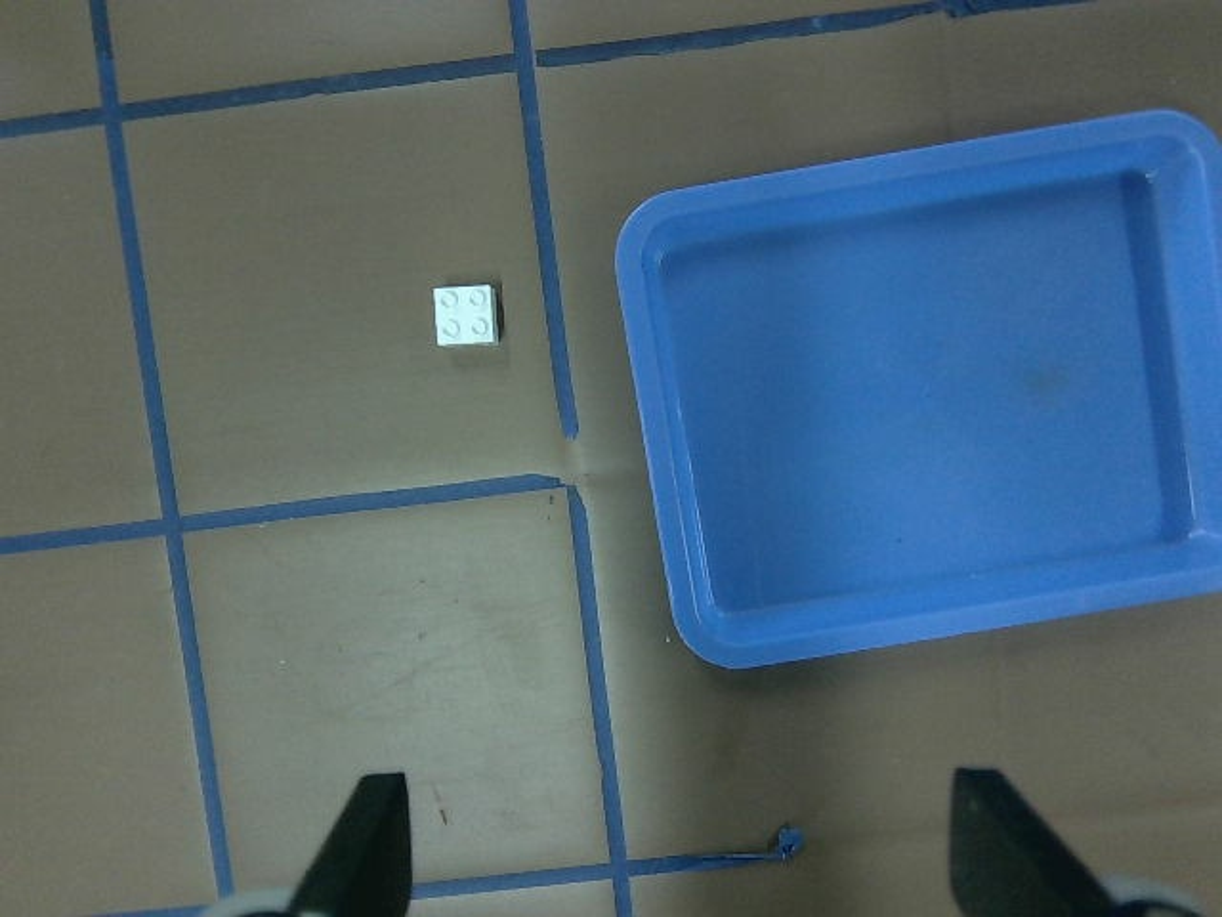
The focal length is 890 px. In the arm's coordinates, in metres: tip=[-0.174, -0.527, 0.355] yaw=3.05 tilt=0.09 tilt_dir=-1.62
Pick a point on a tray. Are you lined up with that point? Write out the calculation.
Tray: at (936, 383)
Where the gripper would land: (645, 546)
Offset right in the image ~ 0.169 m
Offset up in the image ~ 0.093 m
Image right, in the arm's axes = (cos(yaw), sin(yaw)) = (cos(3.05), sin(3.05)) = (-0.996, 0.091)
Image up, in the arm's axes = (-sin(yaw), cos(yaw)) = (-0.091, -0.996)
Move = offset right * image right + offset up * image up = 0.169 * (-0.996, 0.091) + 0.093 * (-0.091, -0.996) = (-0.177, -0.077) m
New position = tip + move = (-0.174, -0.527) + (-0.177, -0.077) = (-0.351, -0.604) m
Length of the move = sqrt((-0.177)**2 + (-0.077)**2) = 0.193 m
Lined up (within 0.02 m)? 0.193 >= 0.02, so no
